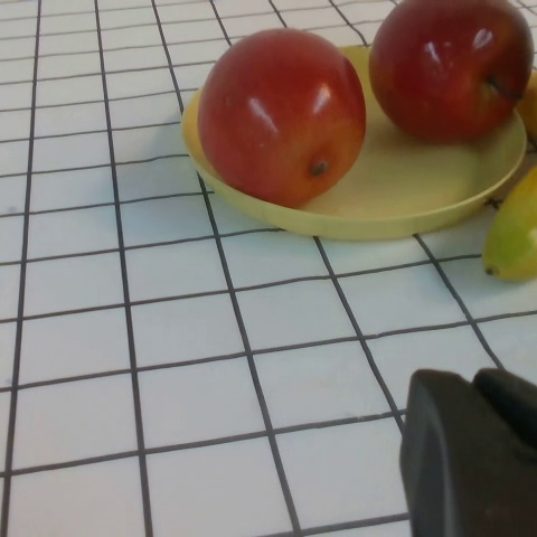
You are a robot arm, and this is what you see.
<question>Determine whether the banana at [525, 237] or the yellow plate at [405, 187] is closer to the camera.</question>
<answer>banana</answer>
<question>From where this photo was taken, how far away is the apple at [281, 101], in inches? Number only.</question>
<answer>11.3</answer>
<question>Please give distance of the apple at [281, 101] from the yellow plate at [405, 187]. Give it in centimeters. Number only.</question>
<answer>9.6</answer>
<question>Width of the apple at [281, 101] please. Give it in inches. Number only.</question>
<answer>3.0</answer>
